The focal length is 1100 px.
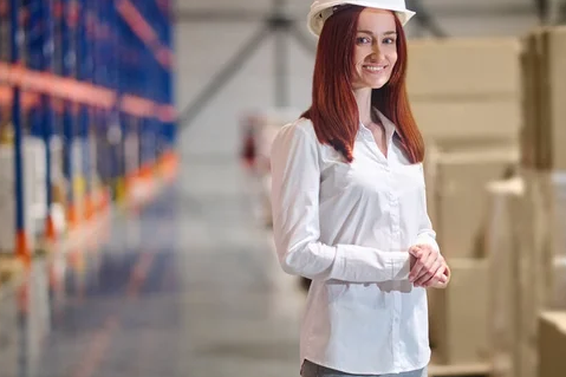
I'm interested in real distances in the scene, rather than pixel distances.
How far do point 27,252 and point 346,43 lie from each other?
8745 millimetres

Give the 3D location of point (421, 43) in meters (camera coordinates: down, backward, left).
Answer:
(-0.67, -5.05, -0.64)

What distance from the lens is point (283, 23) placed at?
109ft

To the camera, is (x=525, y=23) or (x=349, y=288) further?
(x=525, y=23)

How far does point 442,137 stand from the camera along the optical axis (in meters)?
5.30

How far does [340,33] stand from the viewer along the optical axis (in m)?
2.34

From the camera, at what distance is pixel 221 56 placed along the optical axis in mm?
33451

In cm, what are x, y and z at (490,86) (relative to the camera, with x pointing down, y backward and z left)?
(-49, -526, -100)

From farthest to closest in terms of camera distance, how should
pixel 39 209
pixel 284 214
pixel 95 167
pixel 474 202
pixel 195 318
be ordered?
pixel 95 167 → pixel 39 209 → pixel 195 318 → pixel 474 202 → pixel 284 214

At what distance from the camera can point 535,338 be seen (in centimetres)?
410

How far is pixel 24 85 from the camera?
1108 centimetres

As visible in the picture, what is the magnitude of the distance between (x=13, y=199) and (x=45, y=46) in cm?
246

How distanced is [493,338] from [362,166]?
8.63ft

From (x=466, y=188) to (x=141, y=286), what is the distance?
466cm

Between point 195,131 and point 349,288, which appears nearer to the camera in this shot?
point 349,288

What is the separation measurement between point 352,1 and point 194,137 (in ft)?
104

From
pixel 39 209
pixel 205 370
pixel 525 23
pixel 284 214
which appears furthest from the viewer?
pixel 525 23

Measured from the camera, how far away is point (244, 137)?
97.9 feet

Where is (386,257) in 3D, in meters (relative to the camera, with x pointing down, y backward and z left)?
(0.14, -2.31, -0.22)

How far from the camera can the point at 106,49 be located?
62.9 feet

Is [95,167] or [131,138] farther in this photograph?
[131,138]

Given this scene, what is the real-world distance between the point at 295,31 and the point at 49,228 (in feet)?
71.6

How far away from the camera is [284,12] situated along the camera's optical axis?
110ft
